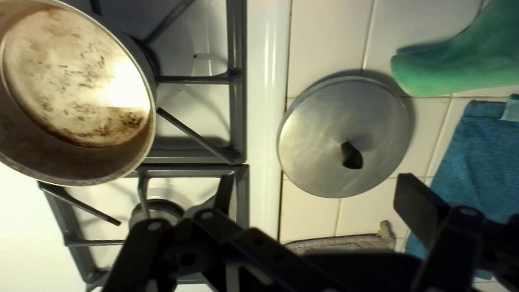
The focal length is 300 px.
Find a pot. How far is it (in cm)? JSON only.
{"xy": [72, 77], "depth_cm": 28.7}
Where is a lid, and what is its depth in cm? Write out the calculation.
Pixel: (340, 125)
Opposite edges: (310, 194), (376, 80)
Apparent size = √((376 - 310)² + (194 - 80)²) = 132 px
Physical size ≈ 15.6 cm
Depth = focal length · physical size / apparent size = 300 · 15.6 / 132 = 35.5 cm
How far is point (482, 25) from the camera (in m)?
0.288
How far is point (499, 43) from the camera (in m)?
0.258
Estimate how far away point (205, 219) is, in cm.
11.2
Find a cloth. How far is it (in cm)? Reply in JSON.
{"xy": [466, 65], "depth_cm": 26.8}
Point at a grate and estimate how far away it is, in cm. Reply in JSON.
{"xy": [238, 118], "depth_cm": 35.1}
